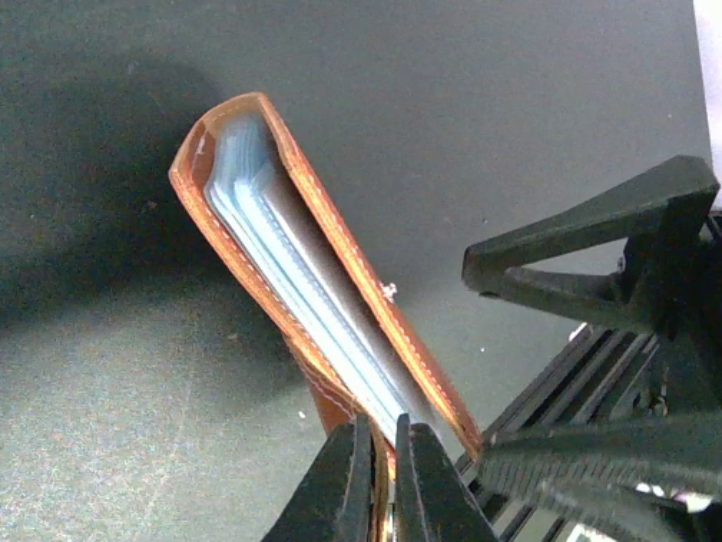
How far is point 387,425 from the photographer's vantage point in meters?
0.135

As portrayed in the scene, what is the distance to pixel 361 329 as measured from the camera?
0.427ft

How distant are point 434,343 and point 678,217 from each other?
4.27 inches

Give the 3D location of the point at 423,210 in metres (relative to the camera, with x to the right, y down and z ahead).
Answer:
(0.026, -0.025, 0.232)

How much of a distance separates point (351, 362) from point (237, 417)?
0.061 meters

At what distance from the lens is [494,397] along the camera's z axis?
26.9 centimetres

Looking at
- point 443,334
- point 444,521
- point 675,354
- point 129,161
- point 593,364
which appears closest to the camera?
point 444,521

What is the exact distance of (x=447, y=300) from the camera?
0.243 metres

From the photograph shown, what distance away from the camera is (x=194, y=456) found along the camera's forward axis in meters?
0.163

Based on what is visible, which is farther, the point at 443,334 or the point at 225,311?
the point at 443,334

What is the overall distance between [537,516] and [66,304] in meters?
0.257

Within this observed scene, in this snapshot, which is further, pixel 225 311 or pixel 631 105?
pixel 631 105

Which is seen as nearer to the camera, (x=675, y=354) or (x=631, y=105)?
(x=675, y=354)

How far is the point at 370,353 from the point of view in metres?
0.131

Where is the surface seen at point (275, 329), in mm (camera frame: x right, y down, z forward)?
(-27, 19, 182)

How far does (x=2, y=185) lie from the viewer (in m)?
0.130

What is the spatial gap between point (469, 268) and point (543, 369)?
0.471 feet

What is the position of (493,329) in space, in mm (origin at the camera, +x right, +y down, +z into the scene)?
(63, 28, 268)

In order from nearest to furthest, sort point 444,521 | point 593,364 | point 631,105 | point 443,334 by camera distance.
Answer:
point 444,521, point 443,334, point 593,364, point 631,105

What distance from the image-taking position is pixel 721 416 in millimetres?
113

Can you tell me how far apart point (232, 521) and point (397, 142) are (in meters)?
0.145

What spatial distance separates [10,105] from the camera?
131 millimetres

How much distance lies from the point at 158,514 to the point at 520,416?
18.9 cm
